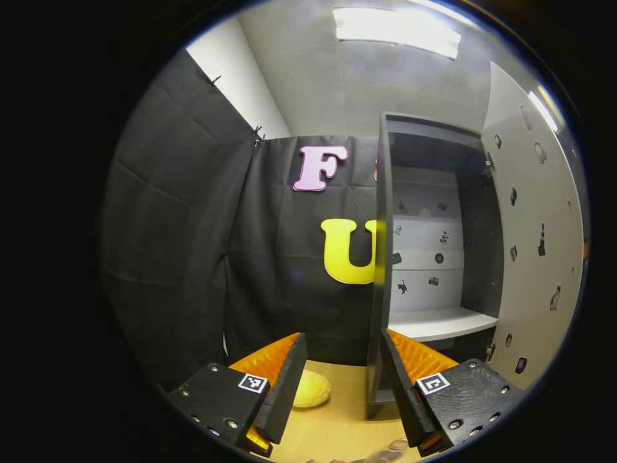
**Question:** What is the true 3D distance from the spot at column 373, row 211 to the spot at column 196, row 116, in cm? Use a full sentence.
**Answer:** In the real scene, the spot at column 373, row 211 and the spot at column 196, row 116 are separated by 107.9 centimeters, point to point.

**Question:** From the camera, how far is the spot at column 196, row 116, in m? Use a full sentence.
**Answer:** The spot at column 196, row 116 lies at roughly 0.779 meters from the camera.

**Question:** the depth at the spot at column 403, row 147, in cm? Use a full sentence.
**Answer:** The distance between the lens and the spot at column 403, row 147 is 55.8 centimeters.

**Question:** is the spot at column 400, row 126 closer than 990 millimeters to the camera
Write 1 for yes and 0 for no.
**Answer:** 1

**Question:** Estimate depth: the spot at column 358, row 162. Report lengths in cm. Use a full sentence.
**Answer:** The spot at column 358, row 162 is at a depth of 104.8 centimeters.

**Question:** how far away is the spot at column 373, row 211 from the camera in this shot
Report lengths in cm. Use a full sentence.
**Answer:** The distance between the lens and the spot at column 373, row 211 is 89.9 centimeters.

